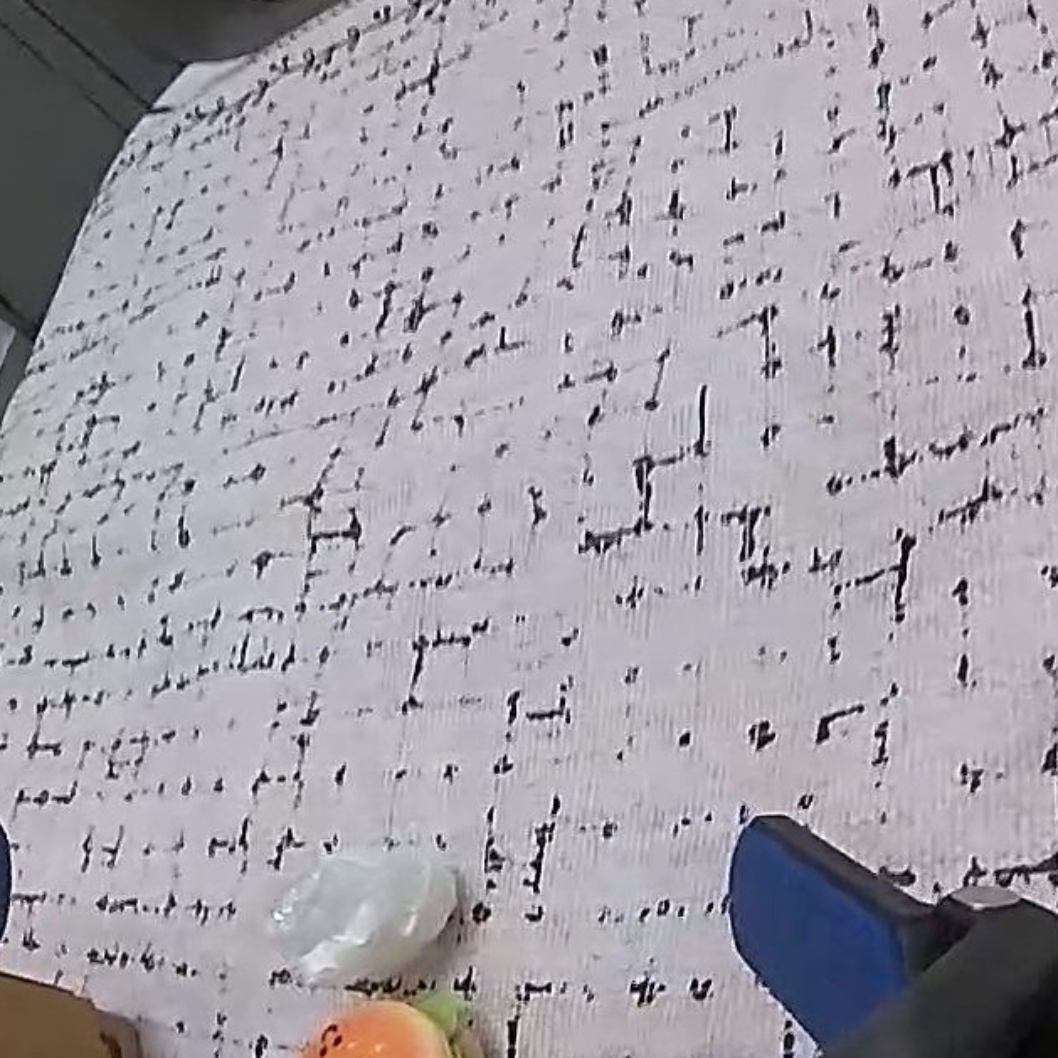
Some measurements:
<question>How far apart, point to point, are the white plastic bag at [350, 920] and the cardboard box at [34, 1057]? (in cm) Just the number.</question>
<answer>11.6</answer>
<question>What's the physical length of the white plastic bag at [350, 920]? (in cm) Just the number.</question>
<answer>4.6</answer>
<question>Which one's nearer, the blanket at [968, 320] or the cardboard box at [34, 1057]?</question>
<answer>blanket</answer>
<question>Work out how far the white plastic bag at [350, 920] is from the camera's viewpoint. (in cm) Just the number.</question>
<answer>30.2</answer>
